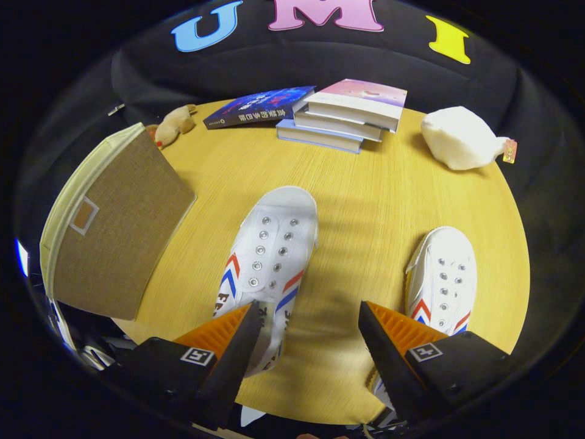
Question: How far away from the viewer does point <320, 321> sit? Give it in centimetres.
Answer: 18.1 cm.

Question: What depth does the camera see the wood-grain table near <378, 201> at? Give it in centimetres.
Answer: 26.3 cm.

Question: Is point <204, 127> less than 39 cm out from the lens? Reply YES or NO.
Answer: NO.

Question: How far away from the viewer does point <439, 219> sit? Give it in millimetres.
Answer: 230 mm.

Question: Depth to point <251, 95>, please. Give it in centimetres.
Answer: 48.1 cm.

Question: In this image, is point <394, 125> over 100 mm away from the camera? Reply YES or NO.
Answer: YES.

